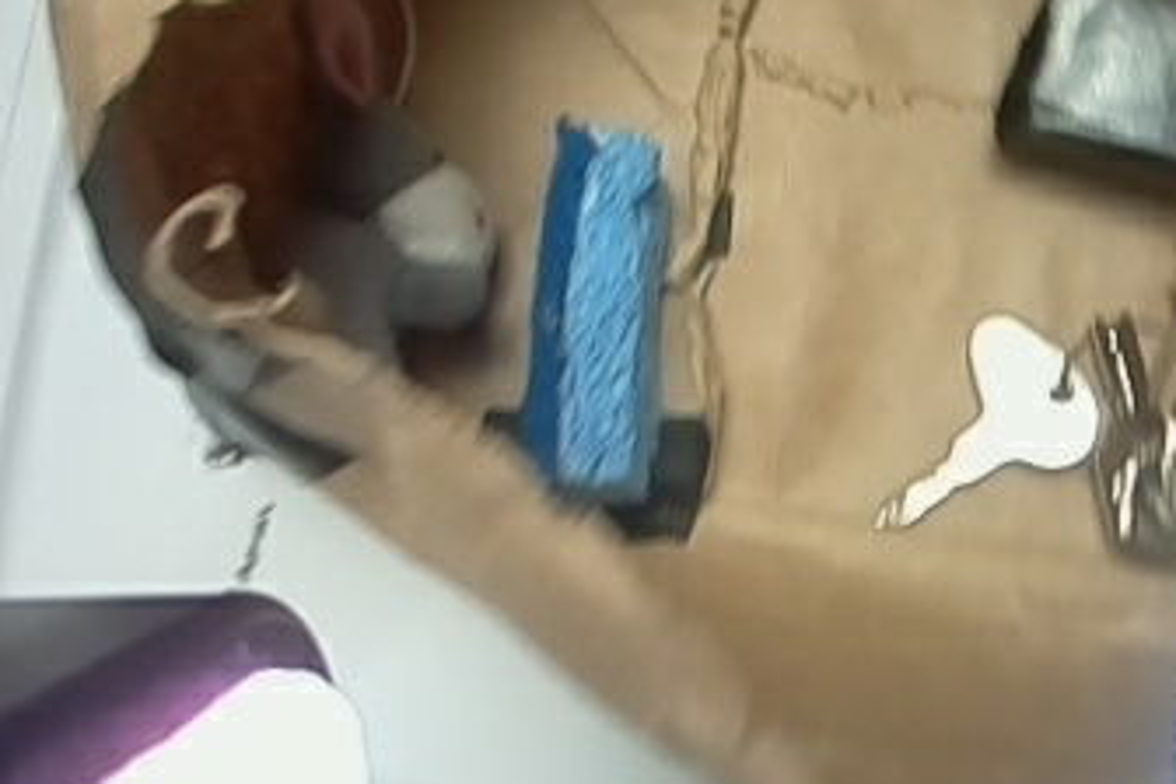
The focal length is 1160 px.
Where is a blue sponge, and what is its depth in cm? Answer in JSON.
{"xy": [607, 229], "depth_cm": 21.9}
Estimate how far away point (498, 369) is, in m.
0.244
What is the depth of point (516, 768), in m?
0.244
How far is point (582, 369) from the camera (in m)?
0.214
